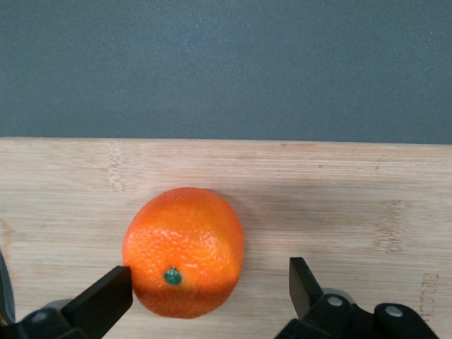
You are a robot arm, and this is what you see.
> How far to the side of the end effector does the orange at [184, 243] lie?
left: 1.1 cm
